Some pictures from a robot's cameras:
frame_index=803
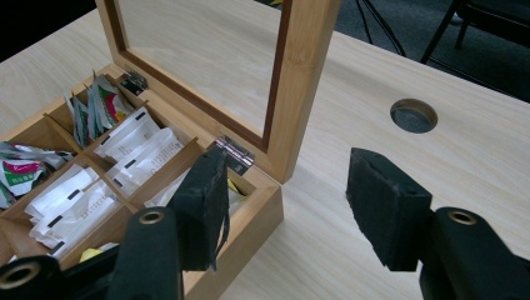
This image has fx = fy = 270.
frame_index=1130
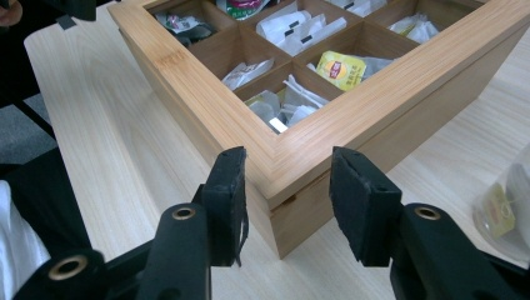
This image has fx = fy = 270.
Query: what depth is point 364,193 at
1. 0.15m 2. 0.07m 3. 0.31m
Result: 2
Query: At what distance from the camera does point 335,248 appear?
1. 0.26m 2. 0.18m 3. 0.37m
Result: 2
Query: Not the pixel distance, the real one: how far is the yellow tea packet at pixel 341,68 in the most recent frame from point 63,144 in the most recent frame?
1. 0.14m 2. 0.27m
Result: 2
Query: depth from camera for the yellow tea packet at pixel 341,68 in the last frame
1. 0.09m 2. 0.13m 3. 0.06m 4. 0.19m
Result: 4
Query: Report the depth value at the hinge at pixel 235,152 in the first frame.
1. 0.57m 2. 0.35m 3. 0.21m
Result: 3
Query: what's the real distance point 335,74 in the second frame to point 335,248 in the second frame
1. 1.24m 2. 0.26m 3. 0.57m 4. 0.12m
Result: 4
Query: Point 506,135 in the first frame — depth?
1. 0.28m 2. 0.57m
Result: 1
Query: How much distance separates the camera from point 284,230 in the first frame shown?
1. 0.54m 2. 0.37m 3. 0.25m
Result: 3
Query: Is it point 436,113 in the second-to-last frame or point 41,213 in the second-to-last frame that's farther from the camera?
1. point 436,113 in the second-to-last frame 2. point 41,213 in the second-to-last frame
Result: 1
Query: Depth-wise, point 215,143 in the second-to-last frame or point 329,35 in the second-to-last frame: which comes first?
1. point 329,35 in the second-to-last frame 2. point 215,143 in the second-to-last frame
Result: 1
